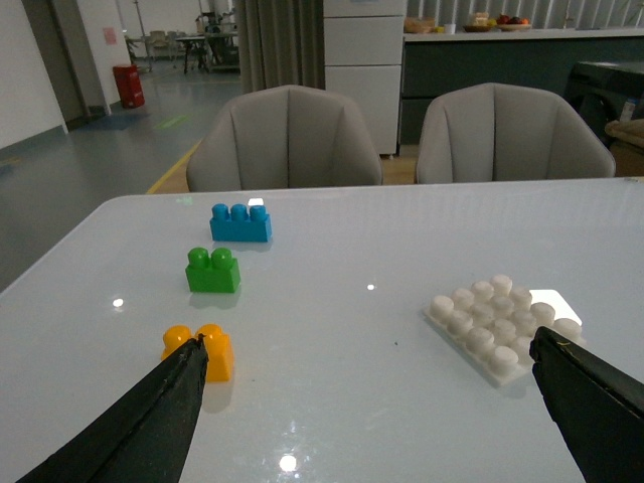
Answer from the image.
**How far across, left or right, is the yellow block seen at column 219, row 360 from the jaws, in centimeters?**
11.1 centimeters left

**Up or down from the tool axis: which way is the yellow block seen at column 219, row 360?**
down

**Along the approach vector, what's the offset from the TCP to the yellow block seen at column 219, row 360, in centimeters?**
21.4 centimeters

